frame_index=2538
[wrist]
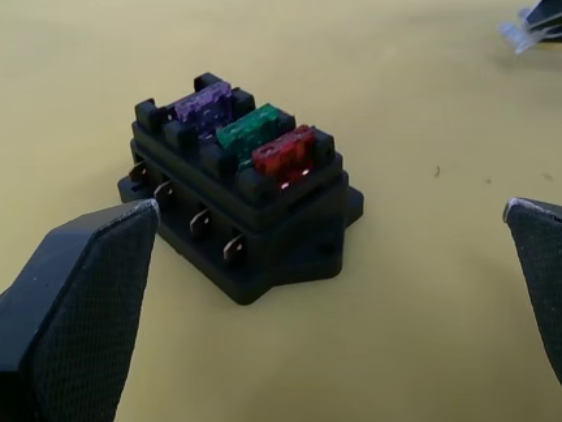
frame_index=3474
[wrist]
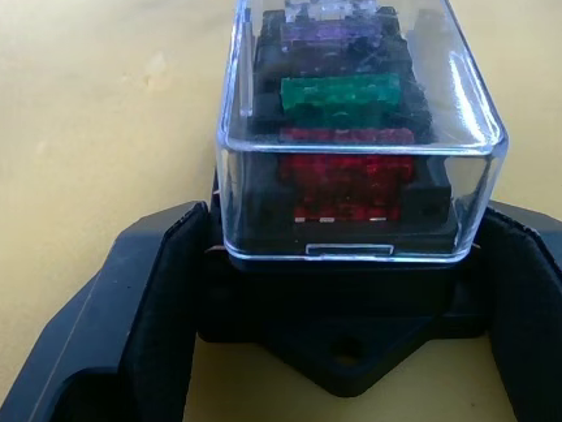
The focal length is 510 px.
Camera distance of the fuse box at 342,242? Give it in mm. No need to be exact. 80
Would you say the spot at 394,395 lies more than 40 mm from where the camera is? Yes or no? Yes.
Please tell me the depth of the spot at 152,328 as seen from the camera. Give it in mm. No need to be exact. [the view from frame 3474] 66
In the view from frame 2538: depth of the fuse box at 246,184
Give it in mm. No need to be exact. 132
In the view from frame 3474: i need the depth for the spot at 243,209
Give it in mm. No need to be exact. 77
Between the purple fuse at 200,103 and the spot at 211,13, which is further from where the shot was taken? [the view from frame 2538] spot at 211,13
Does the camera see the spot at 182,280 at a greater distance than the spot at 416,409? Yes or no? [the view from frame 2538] Yes.
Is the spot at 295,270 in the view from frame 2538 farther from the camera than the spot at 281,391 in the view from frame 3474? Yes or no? Yes.
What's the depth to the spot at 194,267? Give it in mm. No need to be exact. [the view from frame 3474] 87
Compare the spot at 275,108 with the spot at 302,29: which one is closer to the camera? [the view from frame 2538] spot at 275,108
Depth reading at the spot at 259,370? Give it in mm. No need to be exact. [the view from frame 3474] 92
